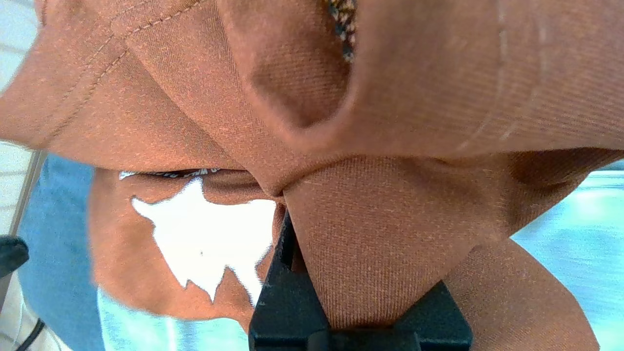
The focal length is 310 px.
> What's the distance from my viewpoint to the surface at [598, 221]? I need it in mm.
159
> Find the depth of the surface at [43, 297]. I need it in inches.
11.9
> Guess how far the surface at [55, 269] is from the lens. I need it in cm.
28.8
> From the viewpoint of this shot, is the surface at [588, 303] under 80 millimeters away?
No
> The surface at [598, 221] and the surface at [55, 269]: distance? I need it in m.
0.410
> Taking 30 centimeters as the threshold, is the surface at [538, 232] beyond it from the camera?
No
